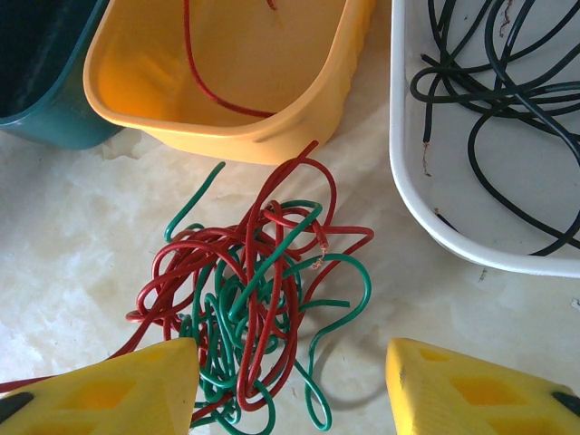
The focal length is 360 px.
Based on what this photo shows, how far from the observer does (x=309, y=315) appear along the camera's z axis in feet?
0.655

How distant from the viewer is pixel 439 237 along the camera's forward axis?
0.130 meters

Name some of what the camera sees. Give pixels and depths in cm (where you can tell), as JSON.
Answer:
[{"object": "orange bin", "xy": [272, 82], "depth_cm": 24.9}, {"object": "white bin", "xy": [410, 181], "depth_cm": 13.7}, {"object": "teal bin", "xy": [45, 82]}]

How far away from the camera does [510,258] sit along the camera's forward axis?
0.119m

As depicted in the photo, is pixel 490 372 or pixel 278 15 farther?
pixel 278 15

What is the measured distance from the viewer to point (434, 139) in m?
0.204

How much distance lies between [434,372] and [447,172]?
0.150 metres

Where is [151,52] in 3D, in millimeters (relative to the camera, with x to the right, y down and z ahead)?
(-99, -121, 253)

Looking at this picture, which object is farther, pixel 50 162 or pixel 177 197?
pixel 50 162

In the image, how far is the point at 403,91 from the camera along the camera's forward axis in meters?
0.149

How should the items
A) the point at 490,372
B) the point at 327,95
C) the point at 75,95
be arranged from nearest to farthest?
1. the point at 490,372
2. the point at 327,95
3. the point at 75,95

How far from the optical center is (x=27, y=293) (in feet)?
0.886

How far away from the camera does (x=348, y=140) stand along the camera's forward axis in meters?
0.222

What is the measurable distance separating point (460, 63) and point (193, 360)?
0.712 feet

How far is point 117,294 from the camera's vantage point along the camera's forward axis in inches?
9.63

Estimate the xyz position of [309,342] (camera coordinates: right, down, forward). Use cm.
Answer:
(1.1, 6.6, 19.6)

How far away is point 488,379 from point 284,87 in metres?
0.217

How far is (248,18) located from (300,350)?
0.242 meters
